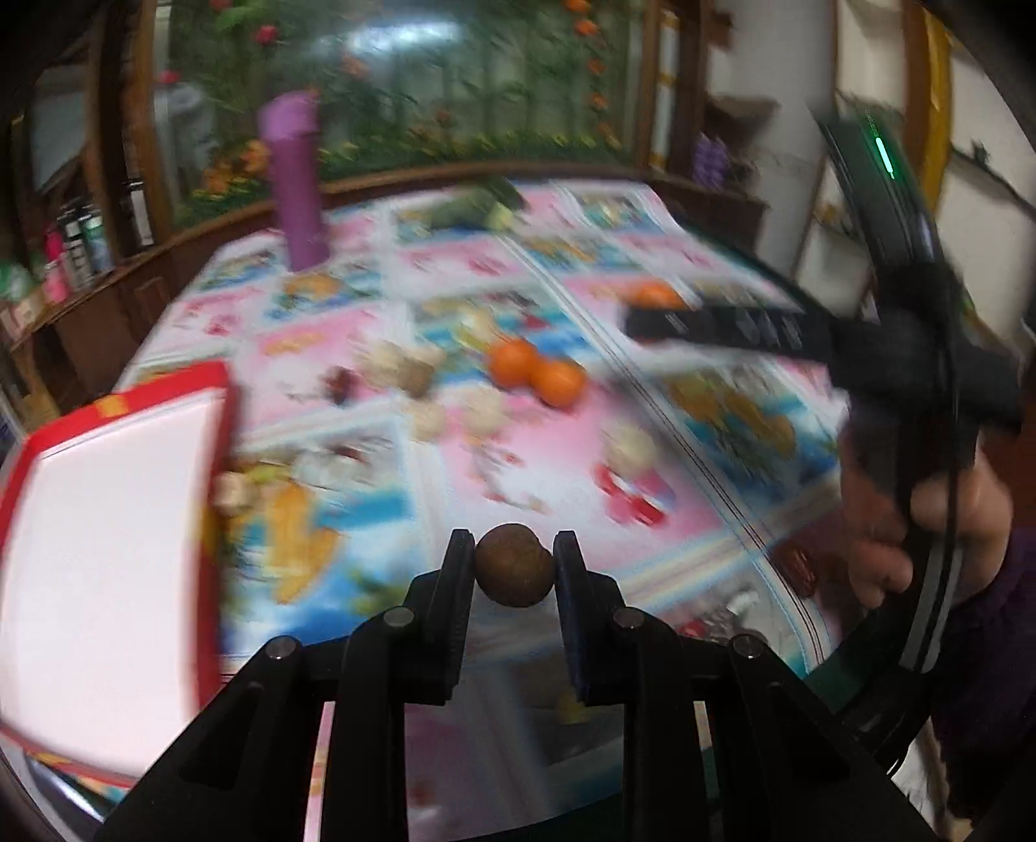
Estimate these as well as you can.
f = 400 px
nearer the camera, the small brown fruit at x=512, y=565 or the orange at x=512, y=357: The small brown fruit.
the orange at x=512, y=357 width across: 3.1 cm.
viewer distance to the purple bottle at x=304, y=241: 38.5 cm.
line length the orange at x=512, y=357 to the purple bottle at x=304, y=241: 34.7 cm.
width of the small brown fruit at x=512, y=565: 2.2 cm.
